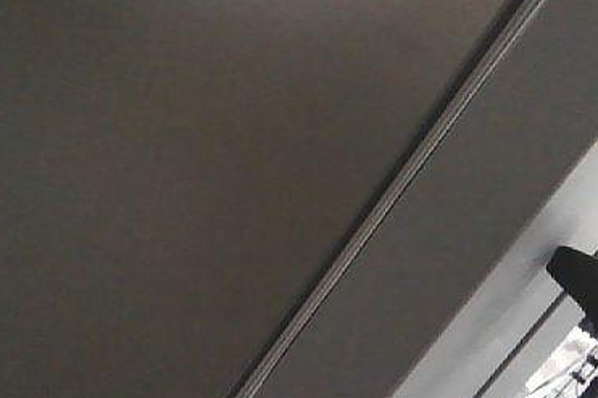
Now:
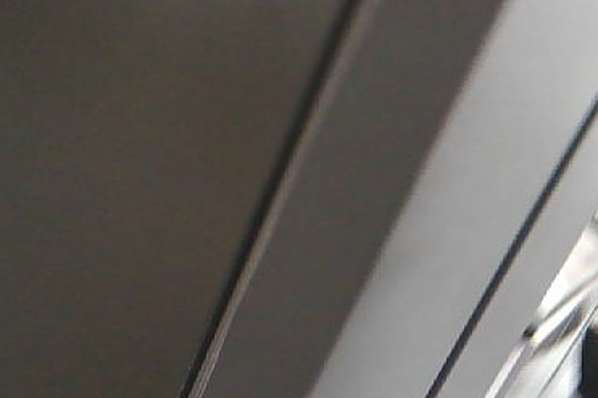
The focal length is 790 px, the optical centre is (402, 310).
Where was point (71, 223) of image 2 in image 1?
[141, 215]
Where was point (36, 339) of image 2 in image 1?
[66, 328]
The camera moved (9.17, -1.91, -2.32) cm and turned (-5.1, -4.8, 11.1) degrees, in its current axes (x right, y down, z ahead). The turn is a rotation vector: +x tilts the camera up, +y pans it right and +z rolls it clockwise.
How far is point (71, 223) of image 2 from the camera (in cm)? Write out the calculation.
Match in image 1: (141, 215)
Lens distortion: small
Without the rotation = (141, 215) rotated by (5.1, 4.8, -11.1) degrees = (190, 192)
Disparity in x = 190 − 71 = 119 px
Pixels from centre = 190 − 402 = -212 px
Depth = (focal length × move right − pixels from centre × move ahead) ÷ disparity = (790 × 9.17 − (-212) × (-2.32)) ÷ 119 = (7244.3 − 491.84) ÷ 119 = 6752.46 ÷ 119 = 56.7 cm
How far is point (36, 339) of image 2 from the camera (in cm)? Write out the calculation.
Match in image 1: (66, 328)
Lens distortion: small
Without the rotation = (66, 328) rotated by (5.1, 4.8, -11.1) degrees = (144, 315)
Disparity in x = 144 − 36 = 108 px
Pixels from centre = 144 − 402 = -258 px
Depth = (focal length × move right − pixels from centre × move ahead) ÷ disparity = (790 × 9.17 − (-258) × (-2.32)) ÷ 108 = (7244.3 − 598.56) ÷ 108 = 6645.74 ÷ 108 = 61.5 cm
